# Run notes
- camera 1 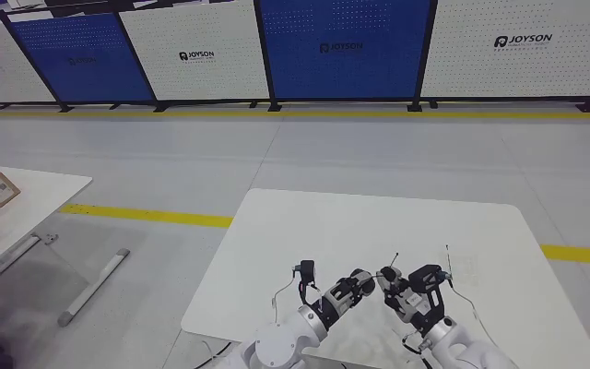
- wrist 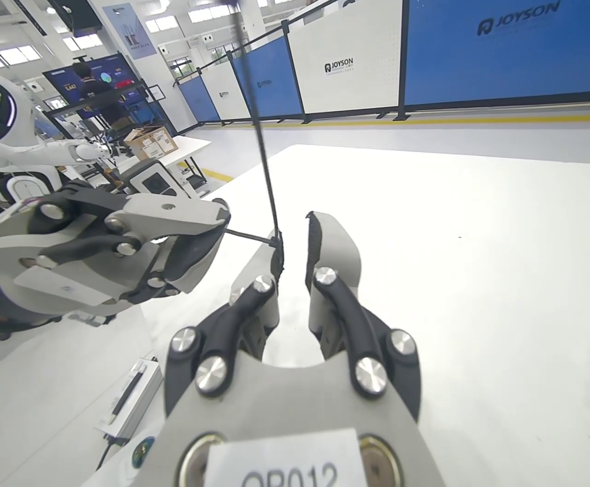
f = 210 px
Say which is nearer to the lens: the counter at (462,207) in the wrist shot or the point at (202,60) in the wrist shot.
the counter at (462,207) in the wrist shot

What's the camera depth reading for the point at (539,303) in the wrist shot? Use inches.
7.8 inches

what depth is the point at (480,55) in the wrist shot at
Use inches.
56.1 inches

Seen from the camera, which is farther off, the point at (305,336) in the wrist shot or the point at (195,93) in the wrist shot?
the point at (195,93) in the wrist shot

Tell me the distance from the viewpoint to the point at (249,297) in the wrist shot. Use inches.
3.1 inches

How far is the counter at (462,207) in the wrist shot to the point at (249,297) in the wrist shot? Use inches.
13.4 inches

